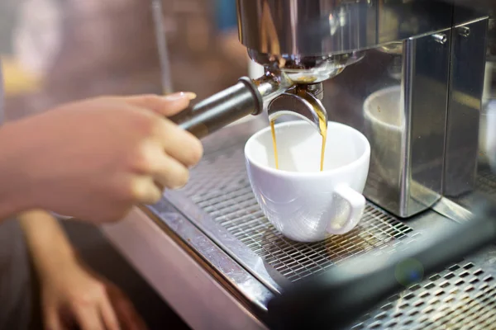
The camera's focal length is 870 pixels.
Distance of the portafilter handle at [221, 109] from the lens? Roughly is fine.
64 centimetres, roughly.

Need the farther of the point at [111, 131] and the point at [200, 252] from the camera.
The farther one is the point at [200, 252].

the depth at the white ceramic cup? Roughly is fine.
It's roughly 68 centimetres from the lens.

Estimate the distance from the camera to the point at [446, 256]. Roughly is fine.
I'd estimate 64 centimetres.

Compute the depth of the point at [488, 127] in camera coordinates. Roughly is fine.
73 centimetres.

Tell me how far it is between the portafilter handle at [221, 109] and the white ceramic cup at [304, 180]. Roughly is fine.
Estimated: 9 centimetres.

